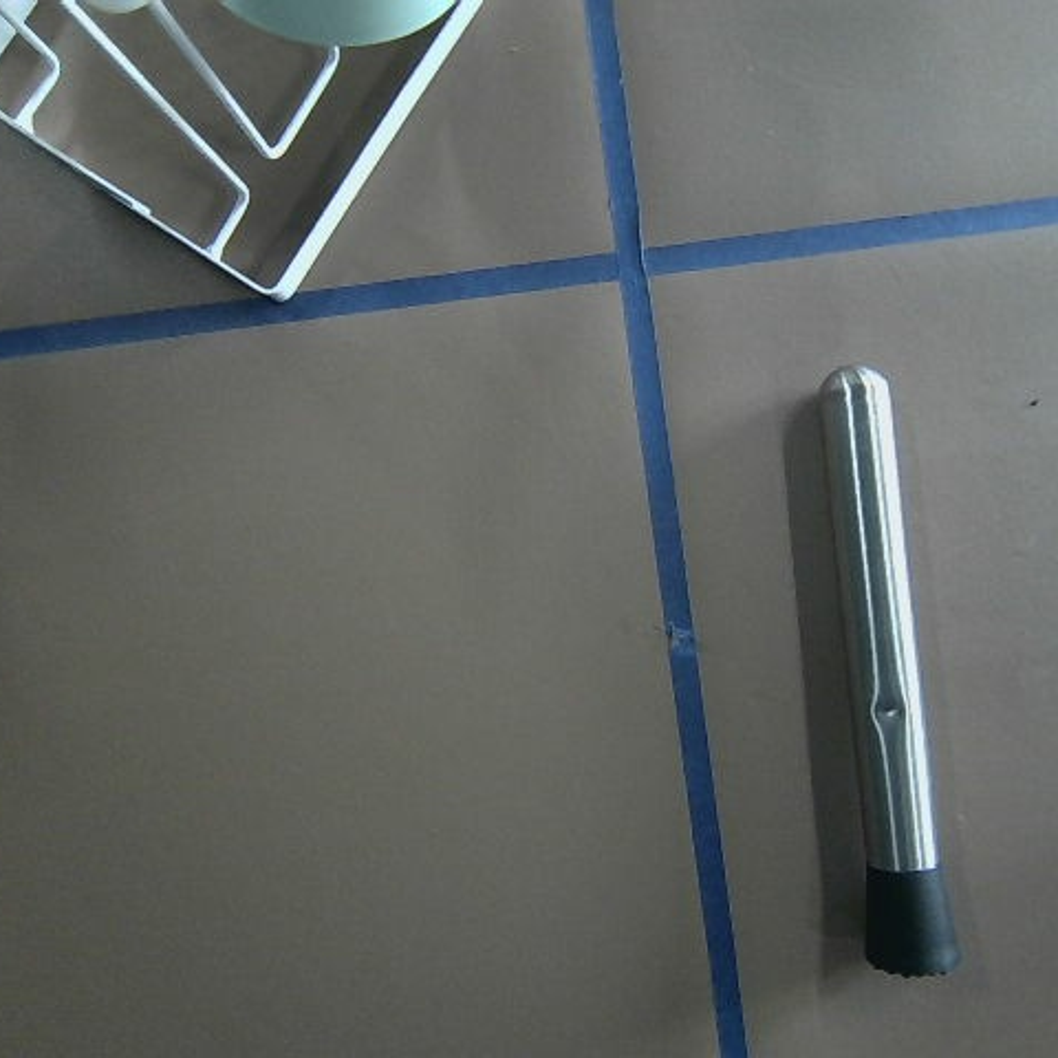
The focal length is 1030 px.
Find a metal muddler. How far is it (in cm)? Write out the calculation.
Location: (913, 942)
Edge pixels: (840, 371), (916, 975)
Apparent size = sqrt((916 - 840)^2 + (975 - 371)^2) = 609 px
True size ≈ 20.8 cm
Distance from the camera = focal length * true size / apparent size = 1030 * 20.8 / 609 = 35.2 cm
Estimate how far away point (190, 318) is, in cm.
35.6
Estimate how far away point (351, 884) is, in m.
0.363
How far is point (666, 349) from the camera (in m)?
0.362
